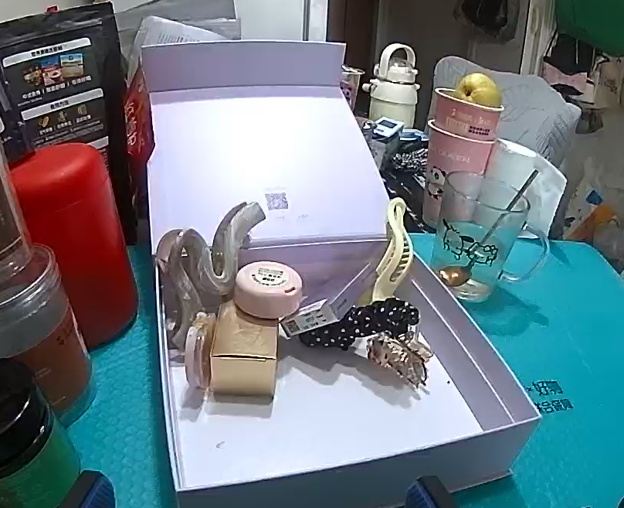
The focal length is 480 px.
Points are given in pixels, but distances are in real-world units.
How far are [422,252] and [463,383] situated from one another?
20.7 centimetres

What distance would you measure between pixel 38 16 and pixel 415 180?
58.5 cm

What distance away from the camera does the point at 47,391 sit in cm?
26.1

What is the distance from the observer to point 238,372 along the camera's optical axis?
304 mm

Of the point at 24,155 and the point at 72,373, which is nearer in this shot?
the point at 72,373

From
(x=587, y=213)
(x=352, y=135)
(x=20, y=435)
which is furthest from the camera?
(x=587, y=213)

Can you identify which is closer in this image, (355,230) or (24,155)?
(24,155)

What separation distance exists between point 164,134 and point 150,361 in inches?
9.00

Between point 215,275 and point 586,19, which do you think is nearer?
point 215,275

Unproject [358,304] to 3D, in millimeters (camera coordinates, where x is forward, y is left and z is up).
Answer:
(374, -37, -39)

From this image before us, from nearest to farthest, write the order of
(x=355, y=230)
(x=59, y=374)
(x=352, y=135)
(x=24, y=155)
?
(x=59, y=374)
(x=24, y=155)
(x=355, y=230)
(x=352, y=135)

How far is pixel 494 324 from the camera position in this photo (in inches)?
17.03

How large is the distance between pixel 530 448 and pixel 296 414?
178 mm

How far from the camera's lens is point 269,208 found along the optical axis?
0.42 meters

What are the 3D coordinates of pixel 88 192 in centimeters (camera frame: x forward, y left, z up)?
(31.0, 15.6, 4.9)

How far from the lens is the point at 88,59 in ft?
1.26

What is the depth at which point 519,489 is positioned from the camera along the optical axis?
27.1 centimetres

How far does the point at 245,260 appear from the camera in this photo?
39.6cm

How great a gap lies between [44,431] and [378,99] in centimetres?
90.0

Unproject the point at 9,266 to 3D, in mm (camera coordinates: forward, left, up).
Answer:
(244, 180, 0)

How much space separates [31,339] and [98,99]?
9.90 inches

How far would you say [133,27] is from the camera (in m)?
0.61

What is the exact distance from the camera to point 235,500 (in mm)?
206
